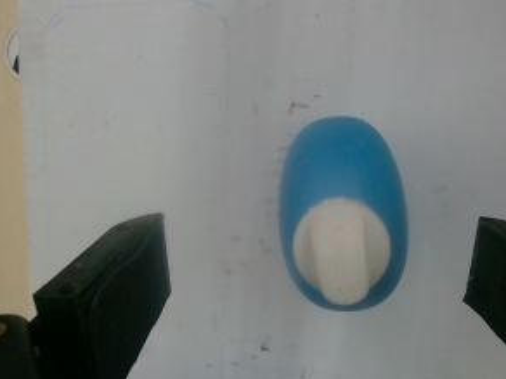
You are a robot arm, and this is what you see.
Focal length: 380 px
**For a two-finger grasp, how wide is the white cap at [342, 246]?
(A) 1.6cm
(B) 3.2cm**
B

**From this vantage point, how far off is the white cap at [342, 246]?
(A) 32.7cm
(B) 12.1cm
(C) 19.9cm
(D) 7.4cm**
B

